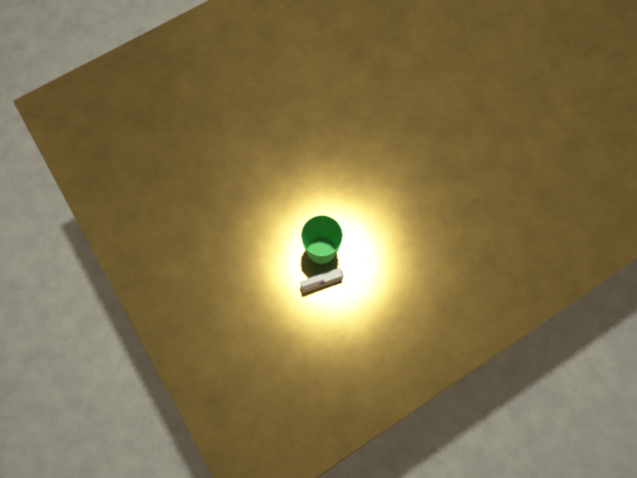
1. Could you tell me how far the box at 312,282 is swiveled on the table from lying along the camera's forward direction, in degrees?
around 71°
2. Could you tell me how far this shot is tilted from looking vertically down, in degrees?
around 15°
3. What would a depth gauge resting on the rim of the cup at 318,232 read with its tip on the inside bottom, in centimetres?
around 10cm
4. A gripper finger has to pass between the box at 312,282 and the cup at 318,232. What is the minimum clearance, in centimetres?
around 2cm
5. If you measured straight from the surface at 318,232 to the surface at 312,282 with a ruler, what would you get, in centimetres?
around 10cm
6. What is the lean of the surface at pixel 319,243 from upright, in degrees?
around 89°
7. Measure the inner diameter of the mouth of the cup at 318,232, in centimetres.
around 7cm
